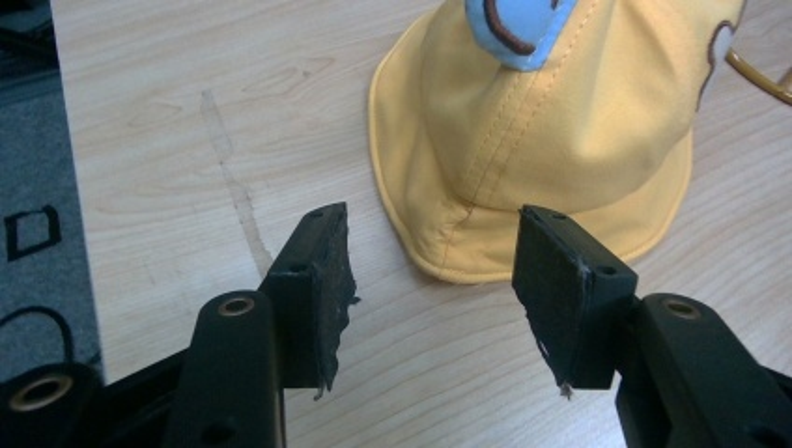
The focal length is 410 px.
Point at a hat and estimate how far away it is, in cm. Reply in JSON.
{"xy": [551, 140], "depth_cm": 14.3}
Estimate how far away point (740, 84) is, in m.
0.26
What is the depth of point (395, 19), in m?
0.28
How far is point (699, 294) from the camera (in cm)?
19.9
